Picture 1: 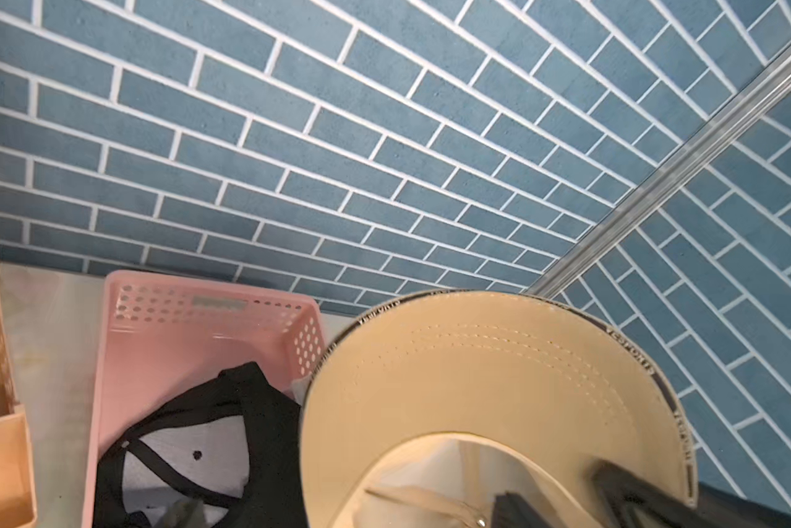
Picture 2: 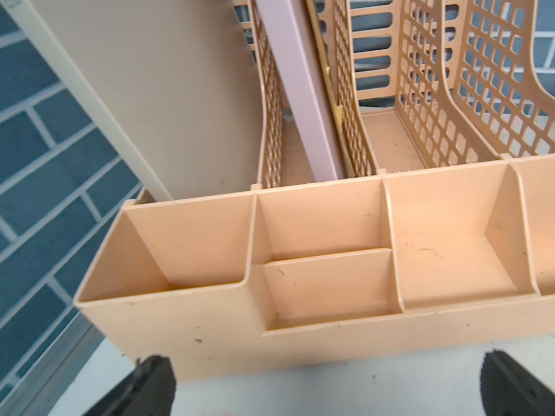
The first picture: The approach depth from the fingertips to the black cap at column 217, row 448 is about 10 inches.
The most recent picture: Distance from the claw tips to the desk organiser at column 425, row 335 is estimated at 5 inches.
